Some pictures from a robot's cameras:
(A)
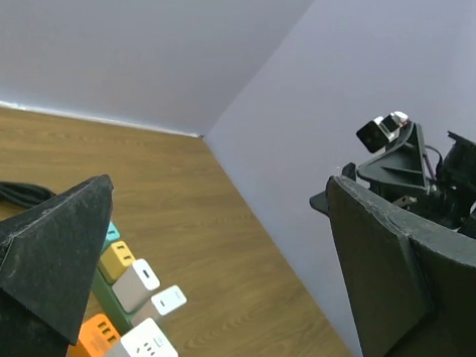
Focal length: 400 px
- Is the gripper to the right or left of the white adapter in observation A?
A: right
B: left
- A
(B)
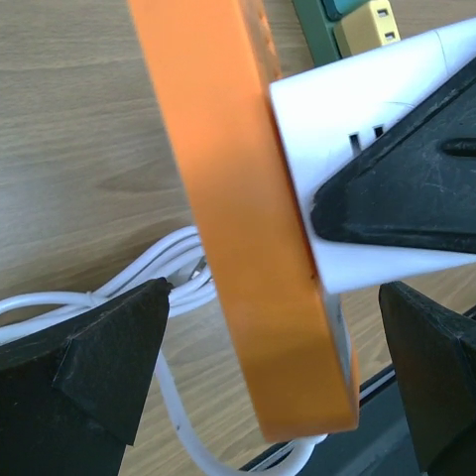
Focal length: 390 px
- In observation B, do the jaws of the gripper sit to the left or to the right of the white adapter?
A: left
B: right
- A
